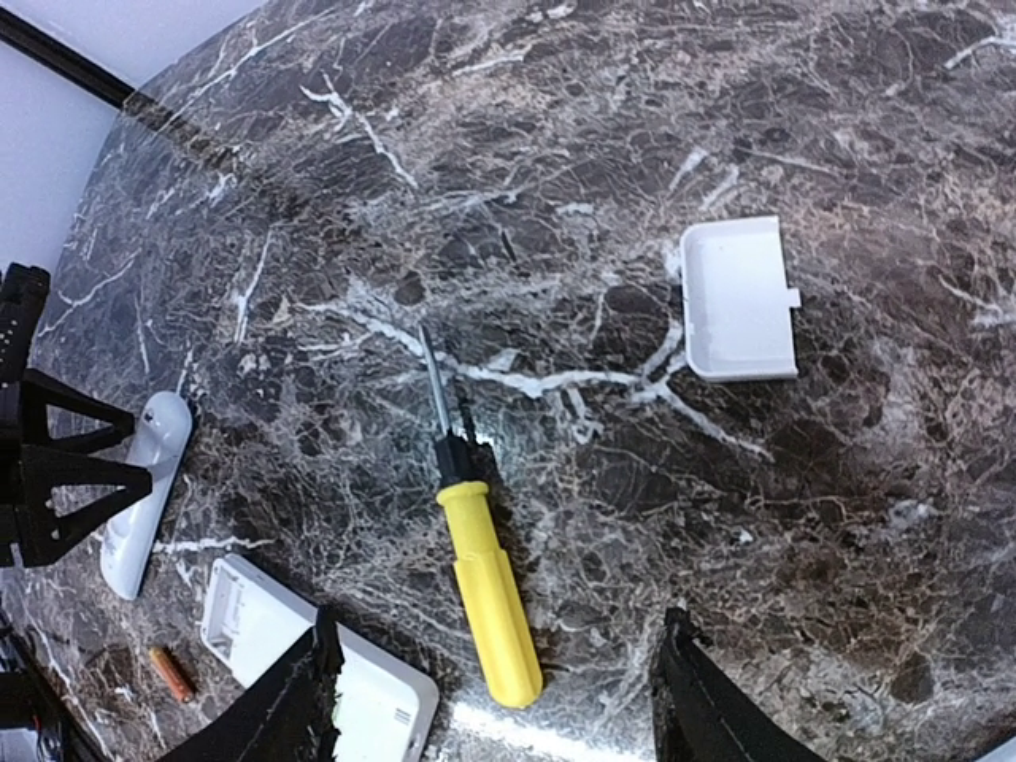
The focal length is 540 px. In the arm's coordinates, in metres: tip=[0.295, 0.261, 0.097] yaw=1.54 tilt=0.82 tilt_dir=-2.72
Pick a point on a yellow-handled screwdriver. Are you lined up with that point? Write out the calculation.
Yellow-handled screwdriver: pixel (492, 602)
Going straight down, the gripper lands at: (607, 599)
Gap right in the image ≈ -0.035 m
Gap up in the image ≈ 0.000 m
Image right, in the arm's axes = (cos(yaw), sin(yaw)) = (cos(1.54), sin(1.54)) = (0.031, 1.000)
Image up, in the arm's axes = (-sin(yaw), cos(yaw)) = (-1.000, 0.031)
Move = gap right * image right + gap up * image up = -0.035 * (0.031, 1.000) + 0.000 * (-1.000, 0.031) = (-0.001, -0.035) m
New position = tip + move = (0.295, 0.261) + (-0.001, -0.035) = (0.294, 0.226) m
Distance to move = sqrt((-0.001)^2 + (-0.035)^2) = 0.035 m
Lined up (within 0.02 m)? 0.035 >= 0.02, so no
